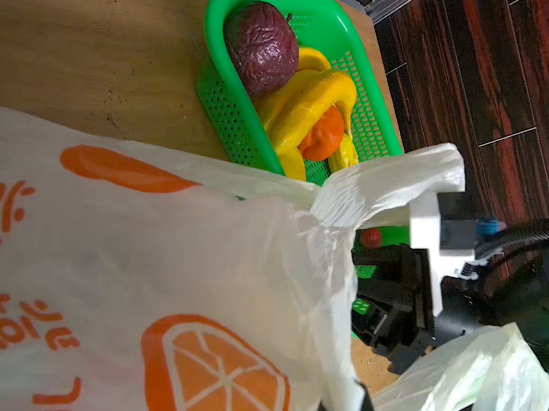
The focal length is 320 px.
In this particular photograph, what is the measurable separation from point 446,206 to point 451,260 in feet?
0.13

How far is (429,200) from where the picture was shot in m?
0.21

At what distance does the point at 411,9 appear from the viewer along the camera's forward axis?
27.02 inches

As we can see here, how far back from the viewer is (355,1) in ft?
2.31

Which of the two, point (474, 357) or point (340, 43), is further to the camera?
point (340, 43)

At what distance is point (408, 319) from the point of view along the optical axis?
0.764 ft

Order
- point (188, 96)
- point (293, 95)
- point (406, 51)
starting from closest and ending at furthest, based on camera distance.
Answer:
point (293, 95) → point (188, 96) → point (406, 51)

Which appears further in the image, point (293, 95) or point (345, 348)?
point (293, 95)

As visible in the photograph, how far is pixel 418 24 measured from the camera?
26.75 inches

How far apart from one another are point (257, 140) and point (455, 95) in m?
0.55

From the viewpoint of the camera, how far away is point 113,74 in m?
0.34

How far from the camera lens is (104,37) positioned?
1.113 ft

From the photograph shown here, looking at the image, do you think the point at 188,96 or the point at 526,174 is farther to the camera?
the point at 526,174

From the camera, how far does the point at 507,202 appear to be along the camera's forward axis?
58.8 cm

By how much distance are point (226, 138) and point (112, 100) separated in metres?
0.10

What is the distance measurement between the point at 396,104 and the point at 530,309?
62.6 centimetres

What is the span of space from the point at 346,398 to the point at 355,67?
1.530ft

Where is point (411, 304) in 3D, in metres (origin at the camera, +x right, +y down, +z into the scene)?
(0.106, 0.072, 0.231)

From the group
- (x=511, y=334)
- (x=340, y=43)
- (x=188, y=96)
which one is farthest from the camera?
(x=340, y=43)

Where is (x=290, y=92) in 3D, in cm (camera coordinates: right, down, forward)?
(2.1, -11.2, 35.4)

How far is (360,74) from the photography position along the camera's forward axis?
46.2 centimetres

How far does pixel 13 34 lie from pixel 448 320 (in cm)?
40.0

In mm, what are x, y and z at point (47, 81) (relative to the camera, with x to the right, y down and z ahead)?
(-173, -91, 304)
